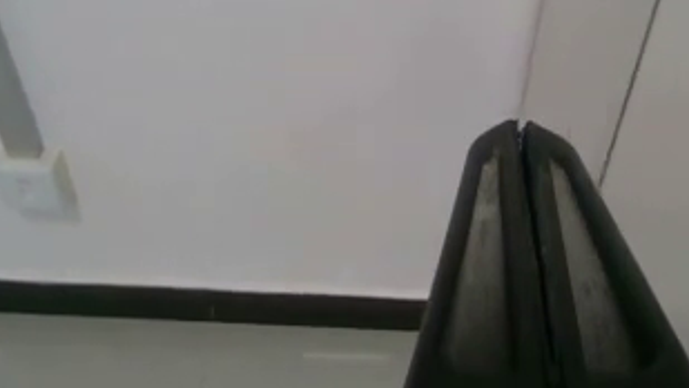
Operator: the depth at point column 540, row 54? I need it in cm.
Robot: Looks like 73.4cm.
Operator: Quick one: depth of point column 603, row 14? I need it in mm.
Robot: Around 505mm.
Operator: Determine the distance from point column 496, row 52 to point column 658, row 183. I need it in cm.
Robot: 33.2cm or so.
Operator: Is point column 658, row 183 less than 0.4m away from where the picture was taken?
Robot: nope
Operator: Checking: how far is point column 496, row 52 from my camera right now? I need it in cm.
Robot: That's 79.6cm.
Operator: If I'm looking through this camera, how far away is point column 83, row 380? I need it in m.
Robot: The depth is 1.127m.
